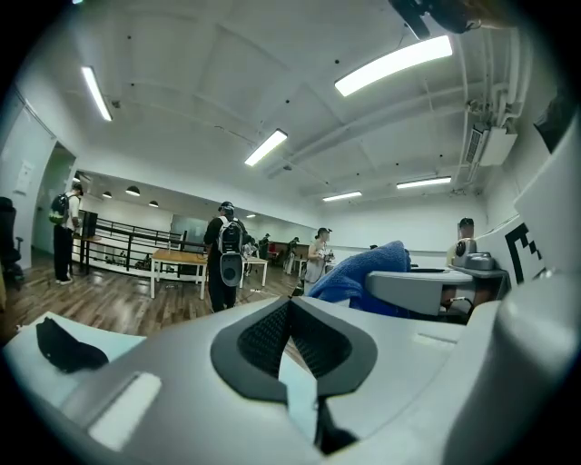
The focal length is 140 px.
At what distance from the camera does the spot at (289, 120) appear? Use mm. I'd say 2283 mm.
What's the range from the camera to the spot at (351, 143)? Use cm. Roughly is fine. 248 cm or so.
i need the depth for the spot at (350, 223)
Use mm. The depth is 4756 mm.
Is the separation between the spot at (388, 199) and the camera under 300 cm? Nope
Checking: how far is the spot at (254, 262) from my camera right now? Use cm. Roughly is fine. Depth: 351 cm.
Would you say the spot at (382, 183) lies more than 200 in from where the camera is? Nope
